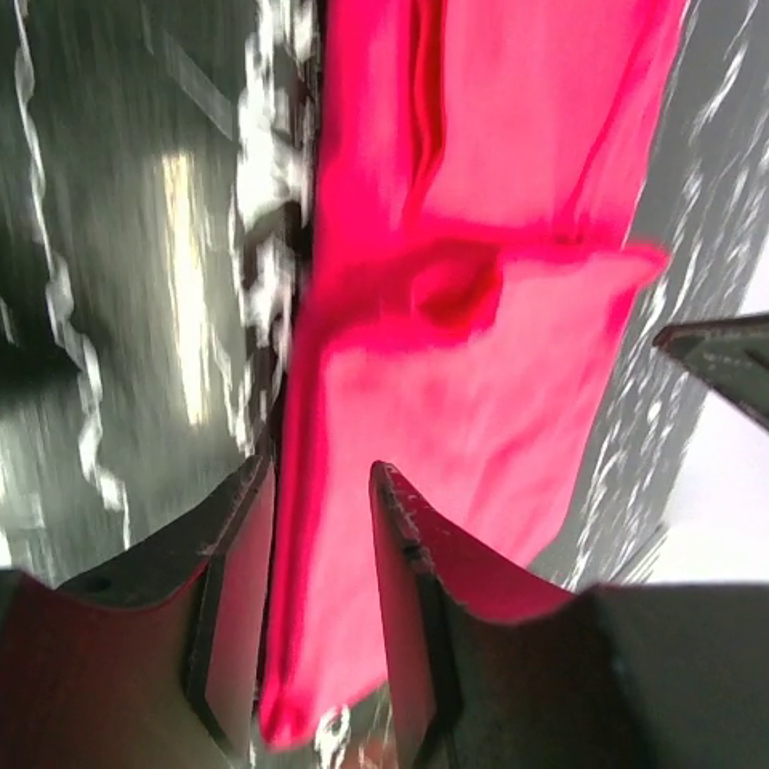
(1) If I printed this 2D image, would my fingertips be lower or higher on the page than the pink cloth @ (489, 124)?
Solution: In the 2D image, the fingertips appear lower than the pink cloth @ (489, 124).
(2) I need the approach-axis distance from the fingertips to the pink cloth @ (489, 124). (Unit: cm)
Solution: 10.9 centimeters along the approach axis.
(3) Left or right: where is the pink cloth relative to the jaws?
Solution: The answer is right.
